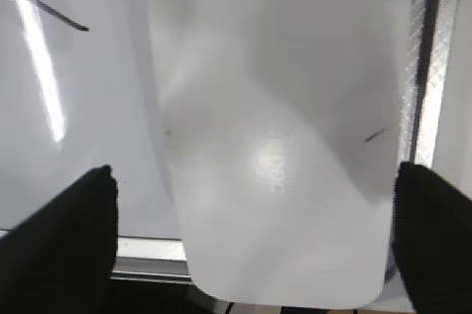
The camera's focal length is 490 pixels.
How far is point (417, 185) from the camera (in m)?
0.10
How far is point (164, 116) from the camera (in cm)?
12.8
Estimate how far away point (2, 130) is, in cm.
17.5
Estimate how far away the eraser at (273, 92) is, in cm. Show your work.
Real size ~ 6.2 cm
Edges: (156, 92), (404, 92)
Size in pixels = 404 - 156 = 248 px
Distance = focal length * real size / size in pixels = 490 * 6.2 / 248 = 12.2 cm
